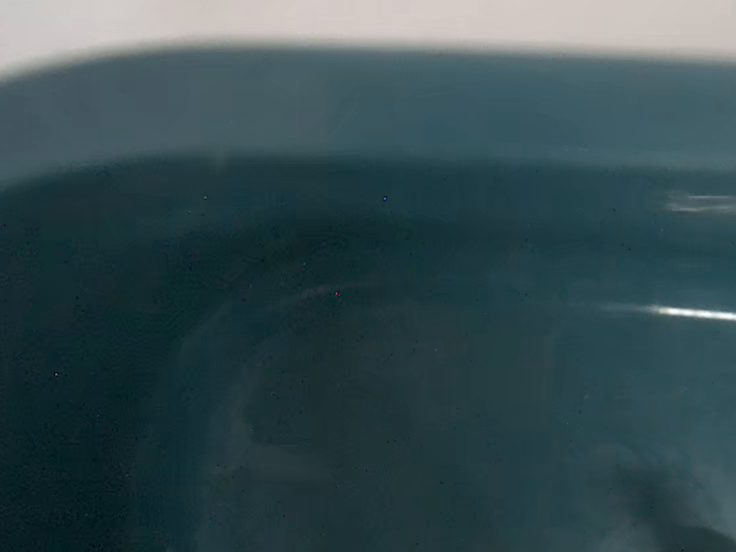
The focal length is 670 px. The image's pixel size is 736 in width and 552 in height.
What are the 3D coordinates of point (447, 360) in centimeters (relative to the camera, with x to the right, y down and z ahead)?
(1.2, 1.2, 9.9)

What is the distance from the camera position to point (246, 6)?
4.17 inches

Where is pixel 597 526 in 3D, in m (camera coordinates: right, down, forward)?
(0.035, 0.036, 0.097)

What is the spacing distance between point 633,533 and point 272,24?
0.090 m

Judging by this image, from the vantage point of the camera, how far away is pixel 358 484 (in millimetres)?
103

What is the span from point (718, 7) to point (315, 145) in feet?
0.274

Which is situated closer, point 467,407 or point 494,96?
point 494,96

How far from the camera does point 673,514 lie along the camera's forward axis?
0.310 feet

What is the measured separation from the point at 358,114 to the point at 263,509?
0.082 metres

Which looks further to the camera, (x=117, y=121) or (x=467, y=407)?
(x=467, y=407)

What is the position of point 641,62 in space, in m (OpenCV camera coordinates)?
(0.015, -0.011, 0.034)

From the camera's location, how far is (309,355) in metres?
0.102

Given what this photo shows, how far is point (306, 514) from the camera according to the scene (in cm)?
10.5

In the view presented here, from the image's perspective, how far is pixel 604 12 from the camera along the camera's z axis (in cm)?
9.6

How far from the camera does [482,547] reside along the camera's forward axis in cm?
10.0

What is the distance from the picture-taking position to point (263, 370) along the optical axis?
103 millimetres

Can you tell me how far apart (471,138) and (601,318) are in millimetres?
66

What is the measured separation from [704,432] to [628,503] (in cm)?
1.5

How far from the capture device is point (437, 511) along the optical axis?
10.1cm

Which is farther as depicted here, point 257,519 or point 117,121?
point 257,519

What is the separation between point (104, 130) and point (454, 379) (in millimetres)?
69
